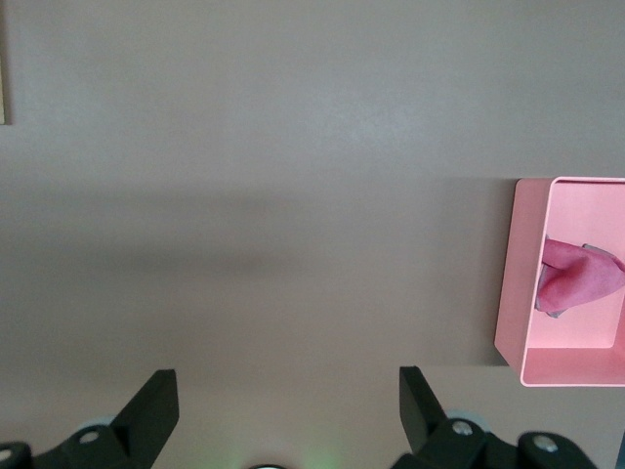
(1) Can you tell how far the point at (405, 270) is from the camera in m? Leave out the unit.
Solution: 0.637
(2) How far is the bin at pixel (510, 283) from me, looking through this camera in m? Leave out the unit.
Solution: 0.619
(3) Say how far the bin at pixel (510, 283) is from the point at (562, 51). In m, please. Leave out the unit.
Solution: 0.368
(4) The point at (562, 51) — depth in m? Leave out the unit.
Solution: 0.571
